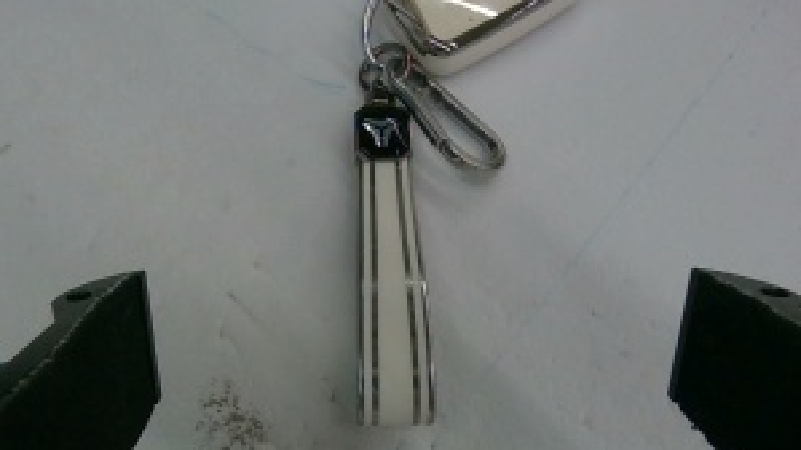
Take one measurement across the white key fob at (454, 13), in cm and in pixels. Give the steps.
Physical size: about 5.4 cm
Edges: (389, 13), (558, 13)
Apparent size = 558 - 389 = 169 px
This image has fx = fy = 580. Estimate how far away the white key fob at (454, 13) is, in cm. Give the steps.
Depth = focal length * physical size / apparent size = 580 * 5.4 / 169 = 18.5 cm
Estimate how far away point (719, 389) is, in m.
0.090
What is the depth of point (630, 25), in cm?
18.6
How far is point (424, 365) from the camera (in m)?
0.130
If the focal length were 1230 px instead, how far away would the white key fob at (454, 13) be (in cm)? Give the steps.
Depth = focal length * physical size / apparent size = 1230 * 5.4 / 169 = 39.3 cm
